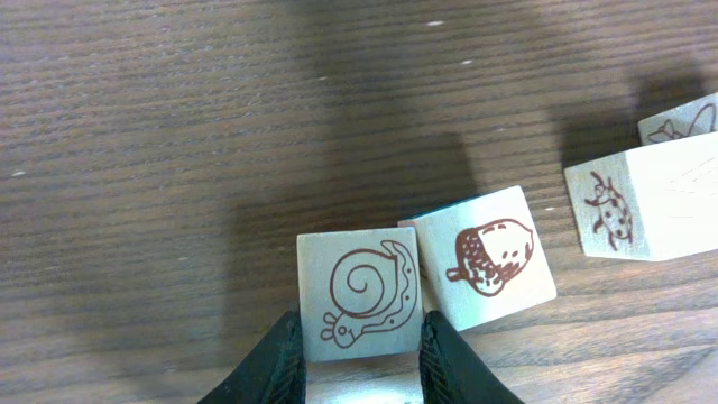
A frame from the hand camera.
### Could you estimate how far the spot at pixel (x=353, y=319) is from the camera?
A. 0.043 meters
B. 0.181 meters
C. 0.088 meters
C

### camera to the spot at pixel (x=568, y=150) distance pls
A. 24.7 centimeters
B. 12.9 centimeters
B

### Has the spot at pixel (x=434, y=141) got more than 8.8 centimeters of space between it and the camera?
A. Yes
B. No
A

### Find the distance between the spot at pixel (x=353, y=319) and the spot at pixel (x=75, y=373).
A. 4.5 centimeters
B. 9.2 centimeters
B

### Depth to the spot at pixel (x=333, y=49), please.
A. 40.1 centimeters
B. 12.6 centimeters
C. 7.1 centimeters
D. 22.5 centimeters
B

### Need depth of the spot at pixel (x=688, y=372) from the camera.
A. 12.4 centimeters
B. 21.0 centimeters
A

